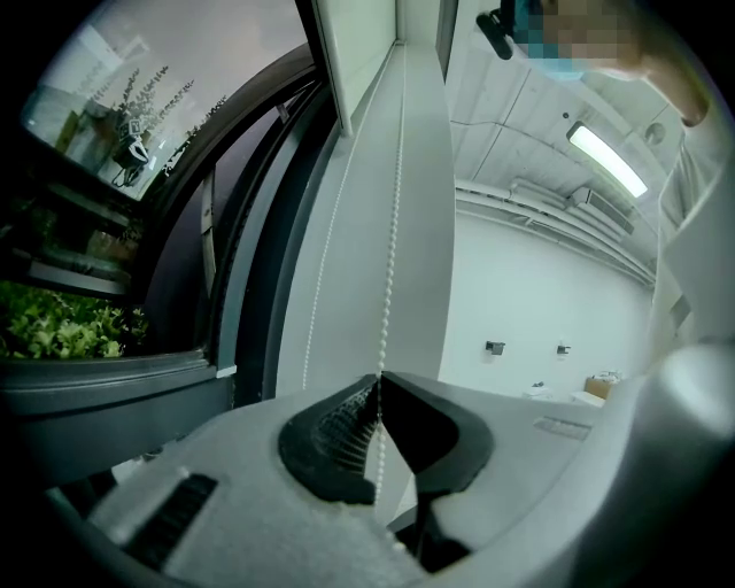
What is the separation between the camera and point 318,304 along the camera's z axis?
0.24 meters

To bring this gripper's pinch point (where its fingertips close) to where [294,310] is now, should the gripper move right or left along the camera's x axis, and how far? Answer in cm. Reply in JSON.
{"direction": "left", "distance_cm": 12.0}

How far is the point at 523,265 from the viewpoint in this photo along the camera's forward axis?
63.74 inches

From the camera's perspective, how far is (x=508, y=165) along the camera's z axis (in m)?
1.23

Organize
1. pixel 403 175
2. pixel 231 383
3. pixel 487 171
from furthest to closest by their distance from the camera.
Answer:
pixel 487 171, pixel 403 175, pixel 231 383

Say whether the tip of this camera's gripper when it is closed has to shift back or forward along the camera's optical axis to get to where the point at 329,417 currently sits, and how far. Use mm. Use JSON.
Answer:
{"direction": "back", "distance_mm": 46}

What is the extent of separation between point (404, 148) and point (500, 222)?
2.06 meters

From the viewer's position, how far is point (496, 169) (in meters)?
1.33

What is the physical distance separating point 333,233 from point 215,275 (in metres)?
0.17

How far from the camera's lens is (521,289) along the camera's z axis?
1588mm

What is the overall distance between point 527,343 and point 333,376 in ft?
7.38

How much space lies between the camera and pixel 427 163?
0.25 m

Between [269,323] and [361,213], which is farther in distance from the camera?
[361,213]

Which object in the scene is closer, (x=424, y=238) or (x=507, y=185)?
(x=424, y=238)

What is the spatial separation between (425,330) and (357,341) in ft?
0.30

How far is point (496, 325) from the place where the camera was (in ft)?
5.16

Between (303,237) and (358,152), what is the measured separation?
0.20m

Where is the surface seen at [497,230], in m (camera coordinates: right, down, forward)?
(1.484, -0.731, 1.691)

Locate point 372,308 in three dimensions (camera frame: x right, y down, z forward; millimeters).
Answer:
(3, 21, 230)

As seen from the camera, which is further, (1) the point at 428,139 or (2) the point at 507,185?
(2) the point at 507,185

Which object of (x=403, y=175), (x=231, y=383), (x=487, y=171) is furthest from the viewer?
(x=487, y=171)

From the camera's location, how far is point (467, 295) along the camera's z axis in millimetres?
1645

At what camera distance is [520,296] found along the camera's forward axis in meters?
1.58

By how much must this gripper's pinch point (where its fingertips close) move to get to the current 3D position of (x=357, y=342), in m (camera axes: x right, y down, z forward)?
(-0.025, 0.014, 0.117)

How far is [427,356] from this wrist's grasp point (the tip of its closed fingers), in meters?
0.13

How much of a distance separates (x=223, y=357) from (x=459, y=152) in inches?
83.23

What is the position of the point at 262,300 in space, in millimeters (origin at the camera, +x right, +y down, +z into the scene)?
(-145, 10, 210)
